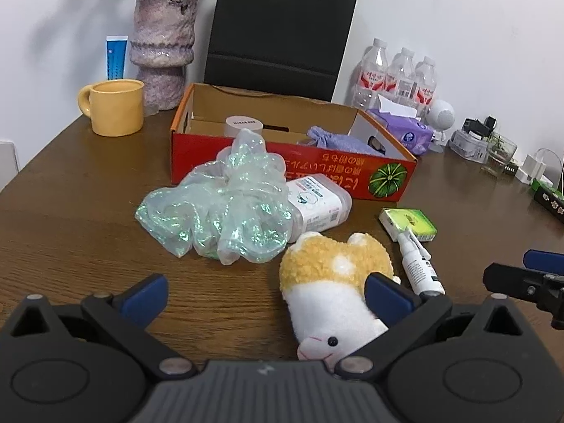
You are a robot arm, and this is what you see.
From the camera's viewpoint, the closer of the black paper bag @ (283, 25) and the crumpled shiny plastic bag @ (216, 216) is the crumpled shiny plastic bag.
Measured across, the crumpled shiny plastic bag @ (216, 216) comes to 127 millimetres.
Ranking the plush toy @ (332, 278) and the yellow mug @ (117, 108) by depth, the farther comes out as the yellow mug.
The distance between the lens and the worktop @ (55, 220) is 276 millimetres.
